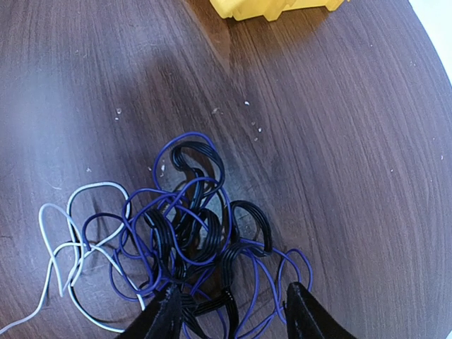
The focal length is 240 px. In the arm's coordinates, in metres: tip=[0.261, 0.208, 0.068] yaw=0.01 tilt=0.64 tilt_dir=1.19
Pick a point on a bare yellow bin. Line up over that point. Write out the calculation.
Bare yellow bin: pixel (241, 10)
Spot straight below the gripper: (209, 266)
Error right in the image ≈ 0.019 m
Error up in the image ≈ 0.182 m
Image right, in the arm's axes = (cos(yaw), sin(yaw)) = (cos(0.01), sin(0.01)) = (1.000, 0.010)
Image up, in the arm's axes = (-sin(yaw), cos(yaw)) = (-0.010, 1.000)
Move = error right × image right + error up × image up = 0.019 × (1.000, 0.010) + 0.182 × (-0.010, 1.000) = (0.017, 0.182) m
Goal = tip + move = (0.261, 0.208) + (0.017, 0.182) = (0.278, 0.390) m
Distance to move = √(0.017² + 0.182²) = 0.183 m
Lined up already (within 0.02 m)? 0.183 ≥ 0.02, so no
